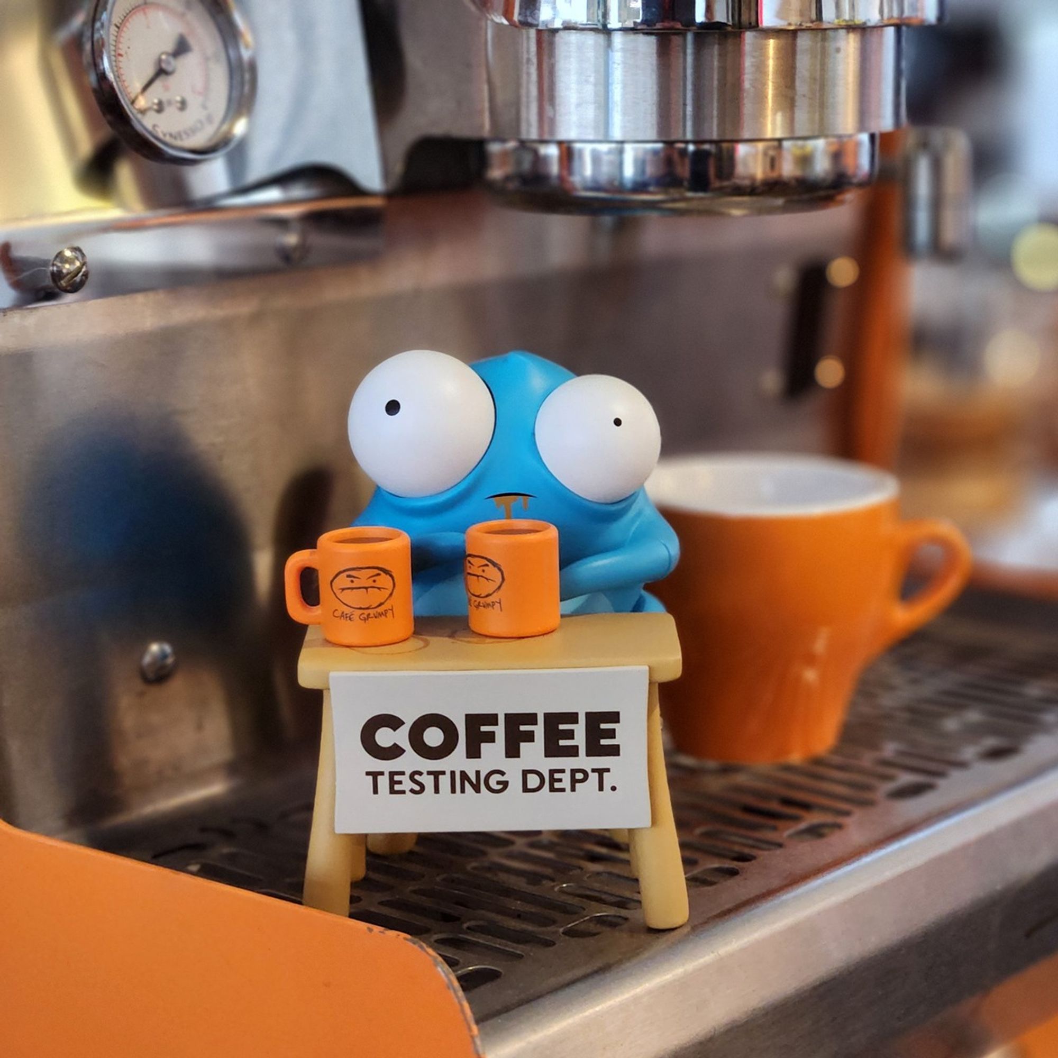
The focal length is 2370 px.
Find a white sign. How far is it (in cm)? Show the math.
Position in the image: (489, 750)
Edges: (336, 753), (644, 747)
Size in pixels = sqrt((644 - 336)^2 + (753 - 747)^2) = 308 px
Actual size: about 6.2 cm
Depth = focal length * actual size / size in pixels = 2370 * 6.2 / 308 = 47.7 cm
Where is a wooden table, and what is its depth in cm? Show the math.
Position in the image: (497, 655)
Edges: (319, 750), (659, 724)
Size in pixels = sqrt((659 - 319)^2 + (750 - 724)^2) = 341 px
Actual size: about 7.0 cm
Depth = focal length * actual size / size in pixels = 2370 * 7.0 / 341 = 48.7 cm
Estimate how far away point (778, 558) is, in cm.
57.6
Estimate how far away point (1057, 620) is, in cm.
71.3
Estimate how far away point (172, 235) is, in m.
0.544
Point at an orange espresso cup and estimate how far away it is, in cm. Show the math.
Position in the image: (787, 598)
Edges: (714, 759), (847, 464)
Size in pixels = sqrt((847 - 714)^2 + (759 - 464)^2) = 324 px
Actual size: about 8.1 cm
Depth = focal length * actual size / size in pixels = 2370 * 8.1 / 324 = 59.2 cm
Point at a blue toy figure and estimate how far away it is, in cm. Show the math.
Position in the image: (514, 471)
Edges: (352, 407), (676, 540)
Size in pixels = sqrt((676 - 352)^2 + (540 - 407)^2) = 350 px
Actual size: about 7.5 cm
Depth = focal length * actual size / size in pixels = 2370 * 7.5 / 350 = 50.8 cm
